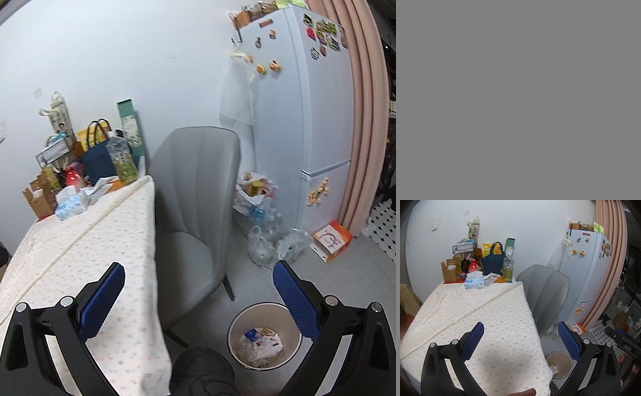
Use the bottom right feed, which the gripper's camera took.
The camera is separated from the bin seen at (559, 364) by 621 millimeters.
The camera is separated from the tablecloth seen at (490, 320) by 386 millimeters.
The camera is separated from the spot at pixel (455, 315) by 354 millimeters.
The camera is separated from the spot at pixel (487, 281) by 686 millimeters.
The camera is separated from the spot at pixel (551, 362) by 685 millimeters.
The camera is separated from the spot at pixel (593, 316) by 1071 millimeters.
